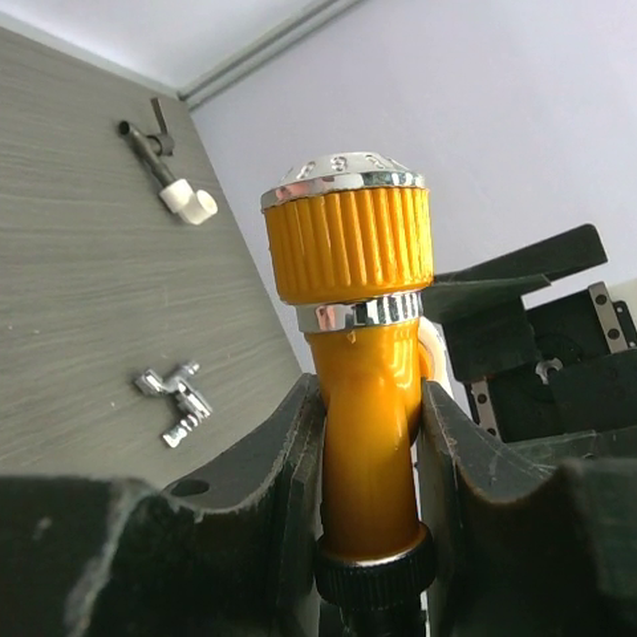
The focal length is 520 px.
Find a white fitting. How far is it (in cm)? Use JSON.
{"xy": [193, 206], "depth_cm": 66.3}
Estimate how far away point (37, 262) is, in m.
0.465
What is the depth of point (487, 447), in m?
0.091
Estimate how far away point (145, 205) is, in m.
0.639
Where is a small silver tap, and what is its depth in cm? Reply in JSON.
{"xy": [175, 385], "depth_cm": 53.8}
